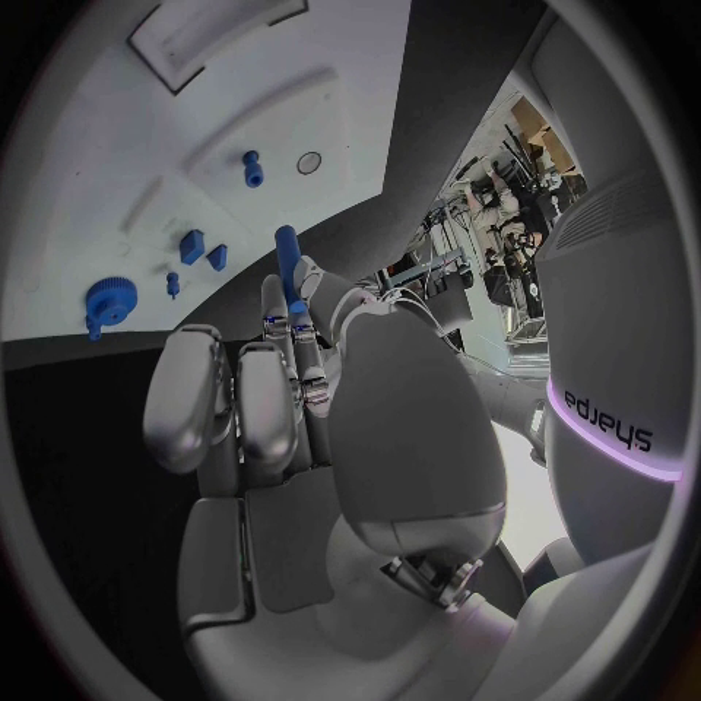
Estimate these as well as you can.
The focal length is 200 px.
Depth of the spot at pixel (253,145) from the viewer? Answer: The picture puts the spot at pixel (253,145) at a depth of 9.8 centimeters.
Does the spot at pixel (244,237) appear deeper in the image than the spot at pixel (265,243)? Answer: no
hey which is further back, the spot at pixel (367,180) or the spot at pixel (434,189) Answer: Of the spot at pixel (367,180) and the spot at pixel (434,189), the one with the larger depth is the spot at pixel (434,189).
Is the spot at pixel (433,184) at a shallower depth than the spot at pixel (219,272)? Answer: no
